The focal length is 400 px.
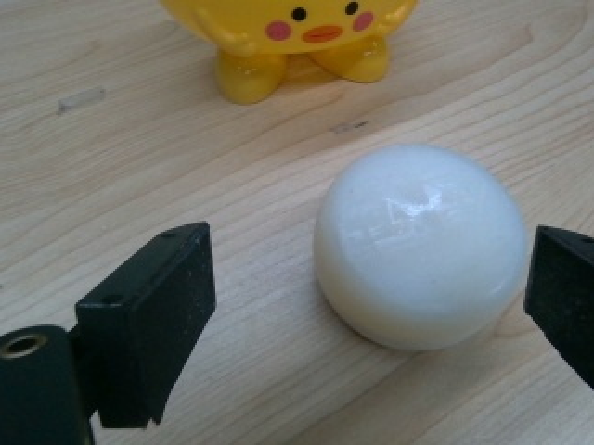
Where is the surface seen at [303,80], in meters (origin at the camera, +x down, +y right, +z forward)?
(-0.072, 0.004, 0.203)

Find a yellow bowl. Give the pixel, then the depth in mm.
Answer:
(296,36), 161 mm

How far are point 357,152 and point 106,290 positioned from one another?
5.19 inches

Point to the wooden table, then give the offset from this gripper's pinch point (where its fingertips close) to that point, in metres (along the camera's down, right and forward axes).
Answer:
[77, 186], offset (-0.021, -0.108, 0.058)

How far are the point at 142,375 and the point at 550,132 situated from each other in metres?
0.202

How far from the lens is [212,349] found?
0.134m

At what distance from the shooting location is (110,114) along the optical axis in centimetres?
19.0

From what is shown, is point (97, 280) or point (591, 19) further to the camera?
point (591, 19)

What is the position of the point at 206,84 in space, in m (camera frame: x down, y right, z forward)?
(-0.068, -0.044, 0.201)

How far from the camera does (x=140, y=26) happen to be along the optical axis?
0.736 feet

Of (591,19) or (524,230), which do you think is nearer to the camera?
(524,230)

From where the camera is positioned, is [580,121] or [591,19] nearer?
[580,121]

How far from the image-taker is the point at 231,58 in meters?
0.183

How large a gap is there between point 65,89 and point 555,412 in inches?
9.46

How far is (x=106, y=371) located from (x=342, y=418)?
8.0 cm

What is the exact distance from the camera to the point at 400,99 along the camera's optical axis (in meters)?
0.197

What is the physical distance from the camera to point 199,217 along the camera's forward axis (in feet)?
0.528

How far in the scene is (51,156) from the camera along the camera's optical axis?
0.177m

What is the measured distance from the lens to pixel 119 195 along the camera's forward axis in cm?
16.7
